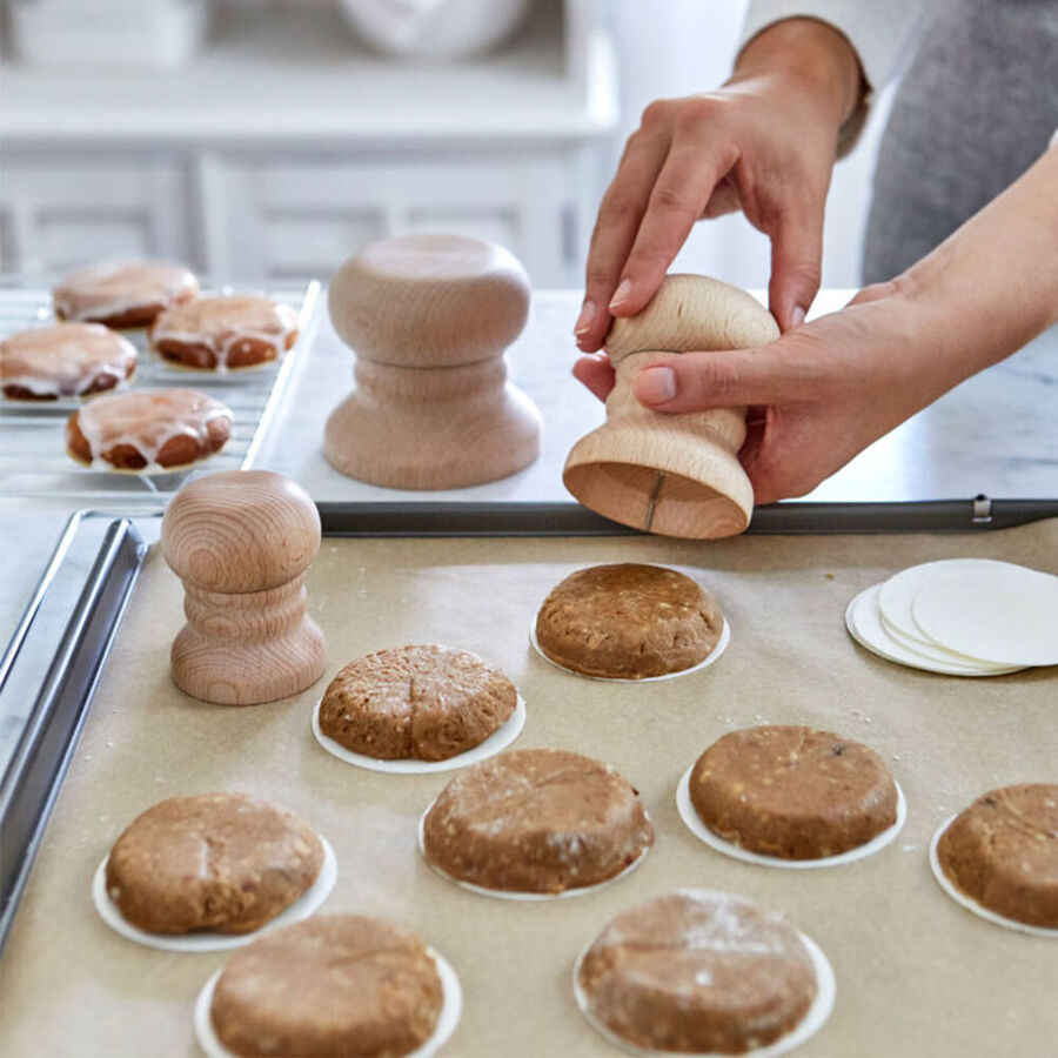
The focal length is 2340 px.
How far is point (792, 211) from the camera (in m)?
0.91
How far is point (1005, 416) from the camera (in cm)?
97.7
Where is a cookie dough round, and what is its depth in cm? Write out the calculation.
Pixel: (537, 824)
Edge pixels: (424, 827), (648, 819)
Size in the image = √((648 − 424)² + (827 − 819)²) = 224 px
True size ≈ 6.7 cm
Distance = focal length × true size / size in the image = 2340 × 6.7 / 224 = 70.0 cm
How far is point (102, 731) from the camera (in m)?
0.77
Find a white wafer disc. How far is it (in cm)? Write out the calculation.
Pixel: (897, 650)
Edge pixels: (845, 613), (1015, 671)
Size in the image = √((1015 − 845)² + (671 − 613)²) = 180 px
True size ≈ 6.2 cm
Distance = focal length × true size / size in the image = 2340 × 6.2 / 180 = 80.6 cm
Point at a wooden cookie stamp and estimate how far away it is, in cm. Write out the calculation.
Pixel: (680, 444)
Edge pixels: (649, 531), (703, 278)
Size in the image = √((703 − 649)² + (531 − 278)²) = 259 px
True size ≈ 8.9 cm
Distance = focal length × true size / size in the image = 2340 × 8.9 / 259 = 80.4 cm
